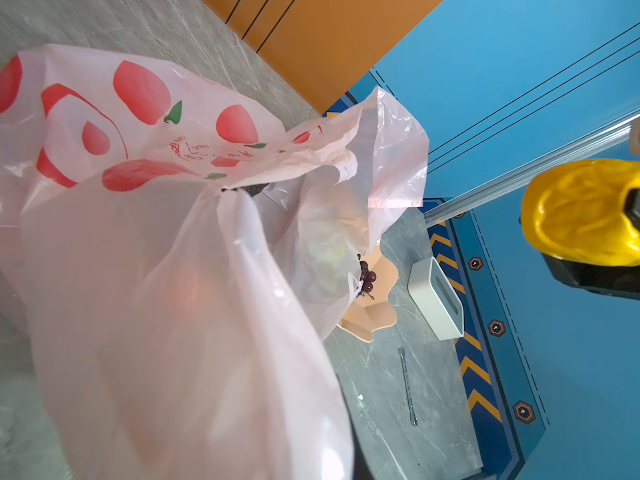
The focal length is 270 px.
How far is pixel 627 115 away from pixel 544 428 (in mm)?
789

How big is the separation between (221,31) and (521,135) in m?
0.819

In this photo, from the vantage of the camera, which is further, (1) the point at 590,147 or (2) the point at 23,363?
(1) the point at 590,147

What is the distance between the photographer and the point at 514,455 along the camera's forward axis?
66.3 centimetres

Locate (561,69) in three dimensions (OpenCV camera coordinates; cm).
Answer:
(57.4, -37.9, 62.0)

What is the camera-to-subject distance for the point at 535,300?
0.743 meters

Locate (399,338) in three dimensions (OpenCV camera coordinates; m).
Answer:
(0.171, 0.198, 0.580)

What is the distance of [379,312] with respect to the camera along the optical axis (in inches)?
18.89

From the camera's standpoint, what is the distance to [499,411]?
71.5 centimetres

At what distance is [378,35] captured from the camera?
55.6cm

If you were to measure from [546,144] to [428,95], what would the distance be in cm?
42.4

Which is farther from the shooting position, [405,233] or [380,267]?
[405,233]

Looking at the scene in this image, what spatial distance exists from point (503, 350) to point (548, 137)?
590 mm

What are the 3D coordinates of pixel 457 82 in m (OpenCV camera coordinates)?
(0.339, -0.363, 0.648)

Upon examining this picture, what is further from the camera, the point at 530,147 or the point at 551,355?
the point at 530,147

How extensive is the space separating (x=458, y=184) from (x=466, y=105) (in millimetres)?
295

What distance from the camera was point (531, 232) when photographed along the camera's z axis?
20.5cm

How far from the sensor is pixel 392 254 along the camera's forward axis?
2.279 feet

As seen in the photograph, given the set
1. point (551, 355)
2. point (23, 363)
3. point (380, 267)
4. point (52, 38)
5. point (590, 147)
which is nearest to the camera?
point (23, 363)

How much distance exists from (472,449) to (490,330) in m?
0.298

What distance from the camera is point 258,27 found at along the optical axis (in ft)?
1.808

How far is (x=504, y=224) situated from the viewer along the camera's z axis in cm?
86.9

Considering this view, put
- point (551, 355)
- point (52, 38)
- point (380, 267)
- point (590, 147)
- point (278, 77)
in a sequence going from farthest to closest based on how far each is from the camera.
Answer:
point (590, 147)
point (551, 355)
point (278, 77)
point (380, 267)
point (52, 38)
